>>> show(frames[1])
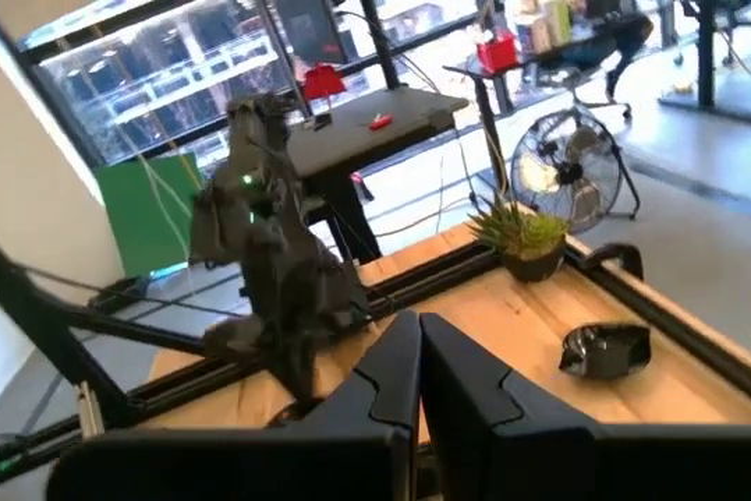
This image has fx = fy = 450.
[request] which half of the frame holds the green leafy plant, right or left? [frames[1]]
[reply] right
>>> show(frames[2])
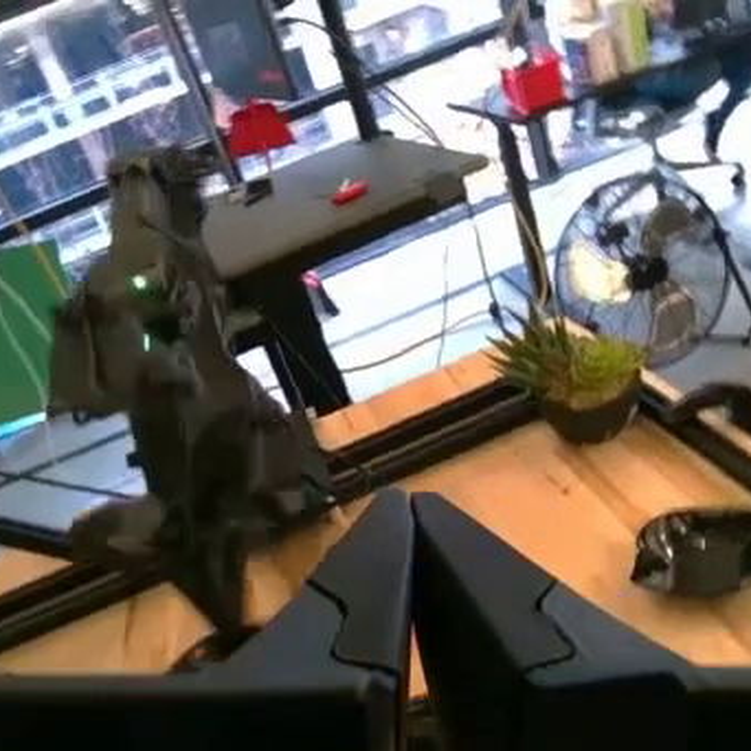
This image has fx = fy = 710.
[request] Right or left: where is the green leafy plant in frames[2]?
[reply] right
